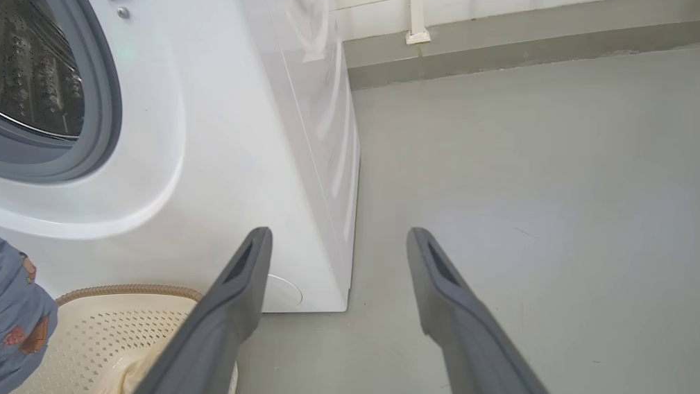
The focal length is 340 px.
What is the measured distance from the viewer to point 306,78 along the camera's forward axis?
13.23 inches

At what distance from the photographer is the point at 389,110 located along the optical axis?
2.745ft

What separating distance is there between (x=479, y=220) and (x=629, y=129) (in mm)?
356

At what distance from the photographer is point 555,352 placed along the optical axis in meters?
0.40

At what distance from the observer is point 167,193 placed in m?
0.33

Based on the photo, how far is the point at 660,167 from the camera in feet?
1.82

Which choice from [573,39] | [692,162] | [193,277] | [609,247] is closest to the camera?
[193,277]

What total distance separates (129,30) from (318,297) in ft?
1.15

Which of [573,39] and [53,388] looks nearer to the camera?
[53,388]

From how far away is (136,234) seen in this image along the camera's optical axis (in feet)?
1.22

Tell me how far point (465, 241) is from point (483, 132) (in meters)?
0.29

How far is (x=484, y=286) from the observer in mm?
473

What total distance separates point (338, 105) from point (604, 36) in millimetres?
743

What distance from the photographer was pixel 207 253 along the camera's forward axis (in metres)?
0.39

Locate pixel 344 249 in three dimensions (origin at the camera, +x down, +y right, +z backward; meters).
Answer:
(0.072, -0.009, -0.472)

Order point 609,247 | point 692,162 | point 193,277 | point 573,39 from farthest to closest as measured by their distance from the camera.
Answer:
point 573,39 → point 692,162 → point 609,247 → point 193,277

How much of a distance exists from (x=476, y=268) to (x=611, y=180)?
27.8 cm

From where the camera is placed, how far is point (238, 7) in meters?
0.20

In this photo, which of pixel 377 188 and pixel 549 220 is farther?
pixel 377 188

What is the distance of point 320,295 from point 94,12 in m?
0.37

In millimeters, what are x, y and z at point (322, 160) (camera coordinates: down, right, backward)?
(-41, -31, -383)

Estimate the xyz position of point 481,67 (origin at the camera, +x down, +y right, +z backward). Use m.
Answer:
(-0.337, 0.340, -0.886)

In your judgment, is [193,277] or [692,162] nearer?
[193,277]
